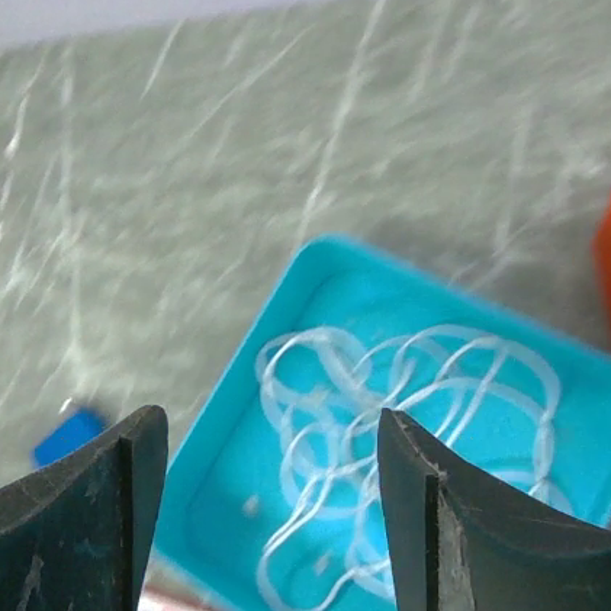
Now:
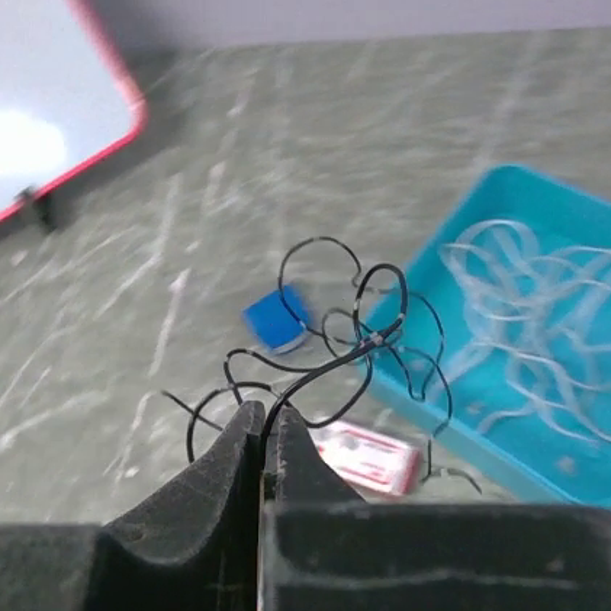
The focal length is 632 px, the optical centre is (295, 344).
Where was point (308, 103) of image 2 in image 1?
[99, 127]
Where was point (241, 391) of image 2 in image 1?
hidden
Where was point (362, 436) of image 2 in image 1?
out of view
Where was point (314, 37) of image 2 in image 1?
[99, 27]
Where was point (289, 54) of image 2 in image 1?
[71, 55]
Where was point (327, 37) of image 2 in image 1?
[115, 25]
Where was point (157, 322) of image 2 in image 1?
out of view
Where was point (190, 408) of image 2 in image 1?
out of view
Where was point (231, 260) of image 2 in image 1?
[21, 366]
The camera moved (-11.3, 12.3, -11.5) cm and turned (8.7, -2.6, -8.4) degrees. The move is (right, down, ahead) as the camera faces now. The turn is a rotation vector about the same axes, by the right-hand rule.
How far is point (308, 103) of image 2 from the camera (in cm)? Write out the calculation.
In image 1: (99, 127)
Lens distortion: small
Without the rotation = (99, 127) rotated by (-8.7, 2.6, 8.4) degrees = (162, 209)
Shift in x = 162 - 308 = -146 px
Pixels from centre = 162 - 295 = -133 px
Depth = (focal length * move right - pixels from centre * move ahead) / shift = (632 * (-11.3) - (-133) * (-11.5)) / (-146) = (-7141.6 - 1529.5) / (-146) = -8671.1 / (-146) = 59.4 cm
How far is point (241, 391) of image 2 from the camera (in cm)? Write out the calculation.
In image 1: hidden, so can't triangulate
Estimated depth ~ 48.0 cm
